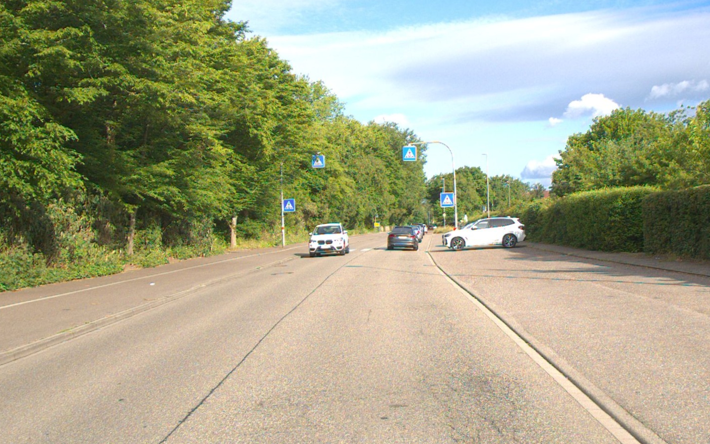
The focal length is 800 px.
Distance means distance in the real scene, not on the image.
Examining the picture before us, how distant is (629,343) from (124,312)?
9.52 m

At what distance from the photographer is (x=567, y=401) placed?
21.6 feet

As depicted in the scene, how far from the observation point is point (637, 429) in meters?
5.77

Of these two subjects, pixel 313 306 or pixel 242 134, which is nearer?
pixel 313 306

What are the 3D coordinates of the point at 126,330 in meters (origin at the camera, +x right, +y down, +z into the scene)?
(-3.54, 1.61, 12.60)

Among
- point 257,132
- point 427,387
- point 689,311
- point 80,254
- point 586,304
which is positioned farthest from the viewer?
point 257,132

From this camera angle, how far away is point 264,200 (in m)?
56.5

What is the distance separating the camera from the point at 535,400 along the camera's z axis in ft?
21.9

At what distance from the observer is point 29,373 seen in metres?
9.10

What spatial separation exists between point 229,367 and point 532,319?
5.08 metres

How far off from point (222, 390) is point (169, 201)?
2848 centimetres

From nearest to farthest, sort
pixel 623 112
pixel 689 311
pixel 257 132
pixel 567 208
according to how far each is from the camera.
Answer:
pixel 689 311
pixel 567 208
pixel 257 132
pixel 623 112

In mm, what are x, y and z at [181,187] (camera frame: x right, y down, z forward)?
(-7210, -1353, 33699)

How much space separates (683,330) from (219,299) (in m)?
10.2

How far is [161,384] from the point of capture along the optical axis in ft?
25.7

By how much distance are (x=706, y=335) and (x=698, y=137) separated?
15.6m

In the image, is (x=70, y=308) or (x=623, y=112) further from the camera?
(x=623, y=112)

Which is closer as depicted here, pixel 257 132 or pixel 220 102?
pixel 220 102

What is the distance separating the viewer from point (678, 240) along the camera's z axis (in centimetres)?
2454

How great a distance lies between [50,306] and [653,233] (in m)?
19.6

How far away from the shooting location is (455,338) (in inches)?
399

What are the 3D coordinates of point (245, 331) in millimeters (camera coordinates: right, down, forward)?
(-1555, 1491, 11521)

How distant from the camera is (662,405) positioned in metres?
6.27
